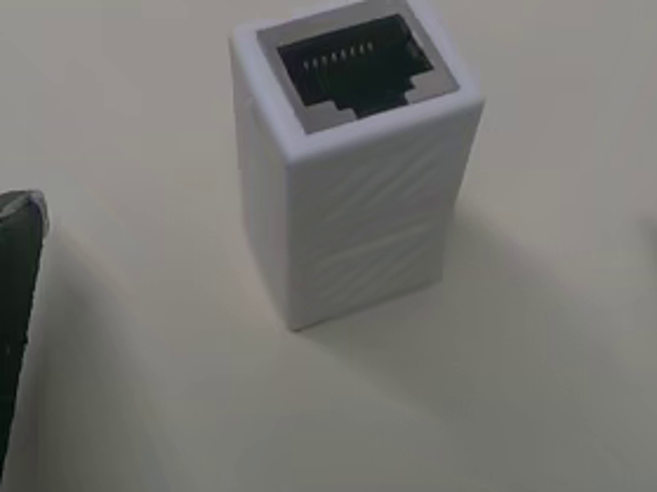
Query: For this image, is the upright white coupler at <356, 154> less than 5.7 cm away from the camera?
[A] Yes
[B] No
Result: B
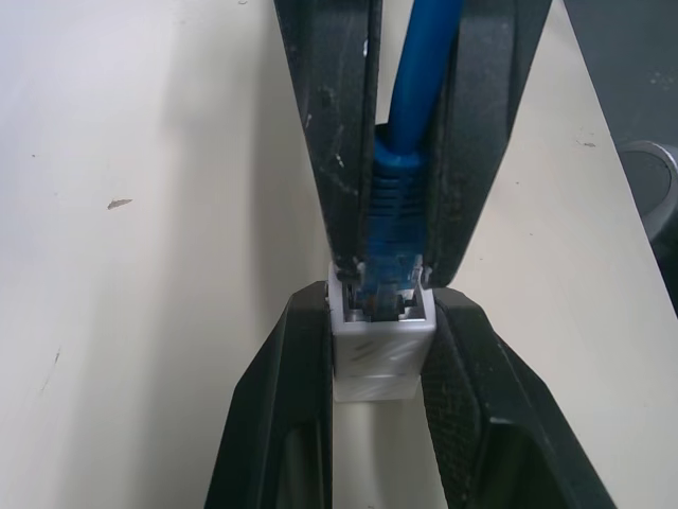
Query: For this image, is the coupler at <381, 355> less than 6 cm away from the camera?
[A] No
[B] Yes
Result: A
